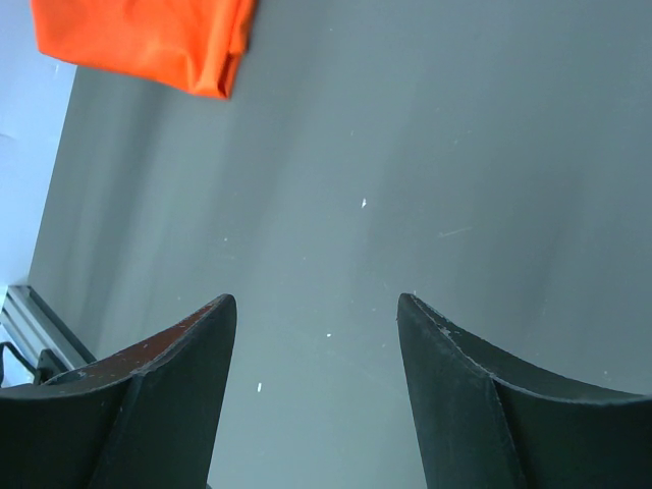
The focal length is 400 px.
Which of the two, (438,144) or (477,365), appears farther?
(438,144)

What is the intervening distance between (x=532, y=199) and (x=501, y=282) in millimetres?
54

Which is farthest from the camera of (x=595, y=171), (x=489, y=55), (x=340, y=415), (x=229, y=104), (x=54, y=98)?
(x=54, y=98)

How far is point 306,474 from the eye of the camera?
0.317 metres

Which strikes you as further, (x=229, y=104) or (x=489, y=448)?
(x=229, y=104)

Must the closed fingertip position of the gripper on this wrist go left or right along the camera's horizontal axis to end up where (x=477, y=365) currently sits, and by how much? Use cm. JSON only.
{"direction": "right", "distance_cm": 3.6}

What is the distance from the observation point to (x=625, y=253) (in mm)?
212

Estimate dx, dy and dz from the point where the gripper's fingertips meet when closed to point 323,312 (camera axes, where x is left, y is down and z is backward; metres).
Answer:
(-0.002, 0.031, -0.172)

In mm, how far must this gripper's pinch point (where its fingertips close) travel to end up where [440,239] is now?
148

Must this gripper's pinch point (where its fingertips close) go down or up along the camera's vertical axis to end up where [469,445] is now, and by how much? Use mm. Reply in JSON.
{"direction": "down", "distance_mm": 20}

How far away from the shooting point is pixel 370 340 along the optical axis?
0.295 m

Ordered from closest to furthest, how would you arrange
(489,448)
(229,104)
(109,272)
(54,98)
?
(489,448), (229,104), (109,272), (54,98)

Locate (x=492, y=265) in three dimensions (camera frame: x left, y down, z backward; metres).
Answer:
(-0.105, 0.011, -0.250)

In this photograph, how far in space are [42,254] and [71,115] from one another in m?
0.230

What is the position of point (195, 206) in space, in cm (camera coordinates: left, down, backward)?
(14.0, -4.5, -42.6)

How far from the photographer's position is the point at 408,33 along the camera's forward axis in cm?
29.7

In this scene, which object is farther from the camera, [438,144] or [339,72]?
[339,72]

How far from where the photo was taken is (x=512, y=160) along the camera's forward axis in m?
0.248

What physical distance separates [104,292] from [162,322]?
0.450 ft

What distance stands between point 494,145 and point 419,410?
19.5 cm

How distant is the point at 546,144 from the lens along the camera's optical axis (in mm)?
238

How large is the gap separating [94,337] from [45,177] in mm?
323

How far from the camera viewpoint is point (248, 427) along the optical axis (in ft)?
1.172

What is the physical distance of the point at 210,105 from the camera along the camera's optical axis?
42.6 cm

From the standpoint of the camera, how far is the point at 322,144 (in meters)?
0.335

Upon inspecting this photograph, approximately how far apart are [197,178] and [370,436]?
0.305 meters

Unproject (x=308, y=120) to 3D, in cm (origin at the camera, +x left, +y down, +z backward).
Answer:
(1.5, -11.0, -34.6)
